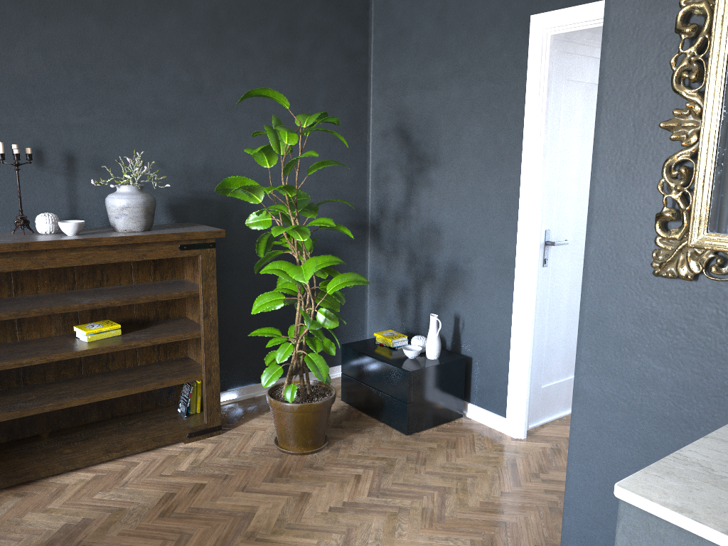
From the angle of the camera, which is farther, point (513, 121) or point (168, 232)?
point (513, 121)

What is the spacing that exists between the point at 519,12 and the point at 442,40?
1.88ft

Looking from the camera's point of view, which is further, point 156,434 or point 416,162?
point 416,162

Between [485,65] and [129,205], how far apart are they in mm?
2057

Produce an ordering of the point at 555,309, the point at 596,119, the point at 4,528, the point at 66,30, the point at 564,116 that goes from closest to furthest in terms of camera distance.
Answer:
the point at 596,119 < the point at 4,528 < the point at 66,30 < the point at 564,116 < the point at 555,309

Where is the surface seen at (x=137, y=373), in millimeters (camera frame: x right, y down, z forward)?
(-1250, 500, 3479)

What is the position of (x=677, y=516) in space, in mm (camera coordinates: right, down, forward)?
(528, 393, 1063)

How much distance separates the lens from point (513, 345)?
11.6 ft

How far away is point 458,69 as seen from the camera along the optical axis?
368 cm

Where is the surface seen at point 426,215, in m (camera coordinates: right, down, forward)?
(0.40, -0.43, 4.03)

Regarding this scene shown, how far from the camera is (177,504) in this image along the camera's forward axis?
113 inches

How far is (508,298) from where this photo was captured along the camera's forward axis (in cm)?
356

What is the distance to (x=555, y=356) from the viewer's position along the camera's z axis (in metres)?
3.79

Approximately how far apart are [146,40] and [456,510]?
9.43ft

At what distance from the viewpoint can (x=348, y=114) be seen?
14.0 feet

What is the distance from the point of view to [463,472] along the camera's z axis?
319 cm

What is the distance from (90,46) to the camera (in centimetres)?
324

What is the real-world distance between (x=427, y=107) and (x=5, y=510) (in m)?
3.10

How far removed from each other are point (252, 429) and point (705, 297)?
268cm

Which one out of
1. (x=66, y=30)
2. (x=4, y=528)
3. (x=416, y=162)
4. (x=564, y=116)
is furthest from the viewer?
(x=416, y=162)

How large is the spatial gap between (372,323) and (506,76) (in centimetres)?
198

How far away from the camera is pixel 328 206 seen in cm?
429

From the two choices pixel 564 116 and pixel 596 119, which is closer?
pixel 596 119
